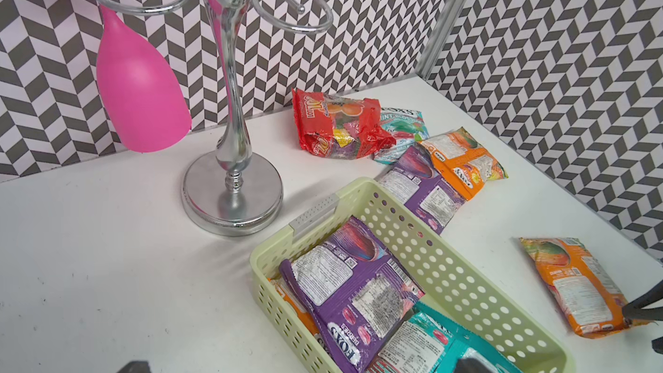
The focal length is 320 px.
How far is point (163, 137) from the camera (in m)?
0.35
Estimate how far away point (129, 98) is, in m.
0.31
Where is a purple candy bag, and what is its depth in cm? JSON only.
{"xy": [349, 280], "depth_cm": 36.9}
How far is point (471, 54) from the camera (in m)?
0.78
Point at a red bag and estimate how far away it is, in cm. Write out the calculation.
Position in the image: (340, 130)
Opposite edges: (295, 120), (389, 133)
Size in pixels = √((389 − 295)² + (133 − 120)²) = 95 px
True size ≈ 17.0 cm
Distance = focal length × true size ÷ size in pixels = 320 × 17.0 ÷ 95 = 57.3 cm
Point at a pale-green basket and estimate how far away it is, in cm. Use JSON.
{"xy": [462, 294], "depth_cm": 38.1}
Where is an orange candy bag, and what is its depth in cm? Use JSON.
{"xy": [588, 295], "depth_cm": 45.9}
